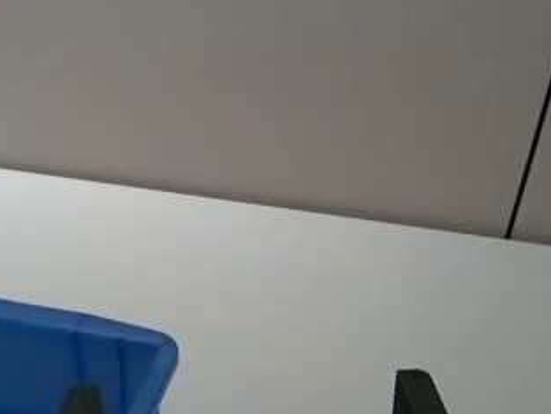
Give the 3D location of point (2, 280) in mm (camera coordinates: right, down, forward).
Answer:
(-192, 52, 475)

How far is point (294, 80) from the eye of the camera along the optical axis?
1.790 feet

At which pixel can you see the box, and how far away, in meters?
[2,312], 0.339 meters

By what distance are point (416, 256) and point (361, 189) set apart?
0.076 m

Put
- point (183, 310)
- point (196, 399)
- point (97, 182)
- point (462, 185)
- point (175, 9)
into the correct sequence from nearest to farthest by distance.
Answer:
1. point (196, 399)
2. point (183, 310)
3. point (175, 9)
4. point (462, 185)
5. point (97, 182)

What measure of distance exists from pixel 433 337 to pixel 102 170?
1.050 feet

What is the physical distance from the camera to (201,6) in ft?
1.733

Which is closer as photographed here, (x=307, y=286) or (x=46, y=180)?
(x=307, y=286)

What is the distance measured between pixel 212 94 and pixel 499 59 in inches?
8.61

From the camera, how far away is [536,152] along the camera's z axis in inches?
21.51

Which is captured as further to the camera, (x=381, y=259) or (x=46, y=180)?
(x=46, y=180)

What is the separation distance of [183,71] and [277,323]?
0.726 feet

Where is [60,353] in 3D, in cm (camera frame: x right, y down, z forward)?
(-10.8, 7.4, 34.2)

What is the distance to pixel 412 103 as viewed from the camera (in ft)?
1.777

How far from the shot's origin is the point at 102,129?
0.593 m

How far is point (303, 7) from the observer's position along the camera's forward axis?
1.700ft

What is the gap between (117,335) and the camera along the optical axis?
0.332 metres

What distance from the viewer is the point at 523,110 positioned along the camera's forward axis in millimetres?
531
